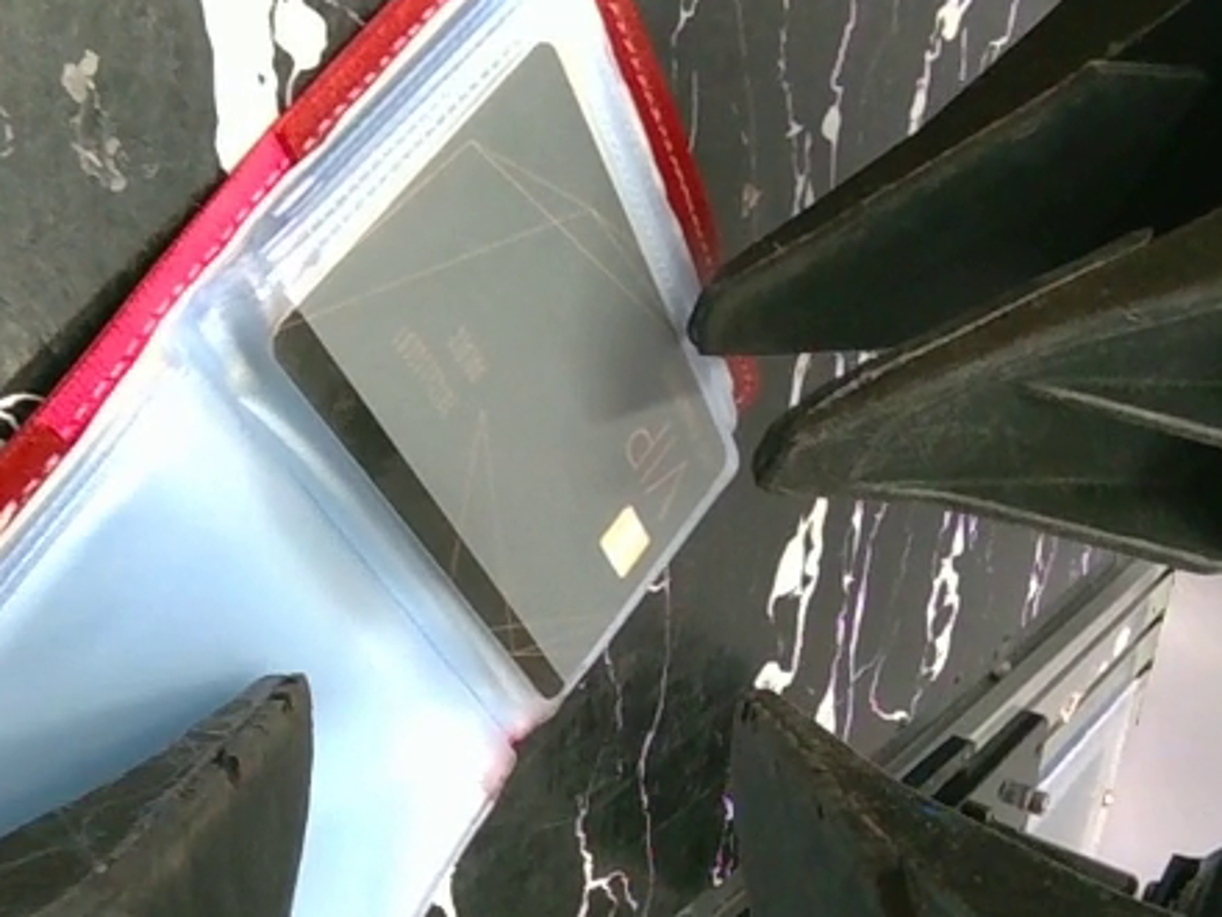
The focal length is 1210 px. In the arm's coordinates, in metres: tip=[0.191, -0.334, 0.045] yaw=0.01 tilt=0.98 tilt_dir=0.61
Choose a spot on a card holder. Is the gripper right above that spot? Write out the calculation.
Card holder: pixel (362, 473)
Where the gripper would land: (378, 657)
Gap right in the image ≈ -0.004 m
Gap up in the image ≈ 0.028 m
Image right, in the arm's axes = (cos(yaw), sin(yaw)) = (cos(0.01), sin(0.01)) = (1.000, 0.010)
Image up, in the arm's axes = (-sin(yaw), cos(yaw)) = (-0.010, 1.000)
Move = gap right × image right + gap up × image up = -0.004 × (1.000, 0.010) + 0.028 × (-0.010, 1.000) = (-0.004, 0.028) m
Target = tip + move = (0.191, -0.334) + (-0.004, 0.028) = (0.187, -0.306) m
Length of the move = √((-0.004)² + 0.028²) = 0.028 m
Lined up (within 0.02 m)? 0.028 ≥ 0.02, so no
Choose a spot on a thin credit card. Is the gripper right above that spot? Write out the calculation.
Thin credit card: pixel (484, 357)
Where the gripper would land: (378, 657)
Gap right in the image ≈ 0.016 m
Gap up in the image ≈ 0.039 m
Image right, in the arm's axes = (cos(yaw), sin(yaw)) = (cos(0.01), sin(0.01)) = (1.000, 0.010)
Image up, in the arm's axes = (-sin(yaw), cos(yaw)) = (-0.010, 1.000)
Move = gap right × image right + gap up × image up = 0.016 × (1.000, 0.010) + 0.039 × (-0.010, 1.000) = (0.016, 0.039) m
Target = tip + move = (0.191, -0.334) + (0.016, 0.039) = (0.207, -0.295) m
Length of the move = √(0.016² + 0.039²) = 0.042 m
Lined up (within 0.02 m)? 0.042 ≥ 0.02, so no
